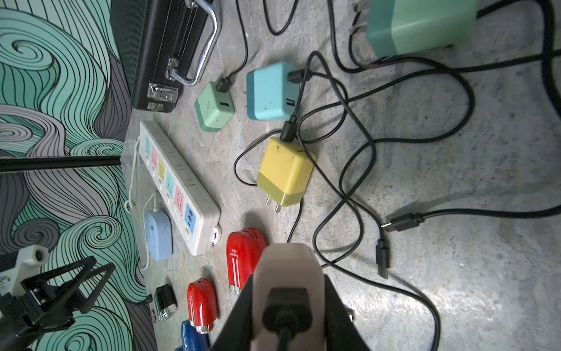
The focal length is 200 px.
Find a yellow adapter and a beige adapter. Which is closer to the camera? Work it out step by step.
Yellow adapter: pixel (285, 170), depth ≈ 16.2 cm
Beige adapter: pixel (288, 273), depth ≈ 7.5 cm
Compare the depths: 7.5 < 16.2
Closer to the camera: beige adapter
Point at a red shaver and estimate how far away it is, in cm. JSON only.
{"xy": [242, 261], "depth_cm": 20.7}
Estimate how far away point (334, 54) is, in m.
0.151
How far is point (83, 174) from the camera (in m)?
0.730
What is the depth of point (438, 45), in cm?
10.4
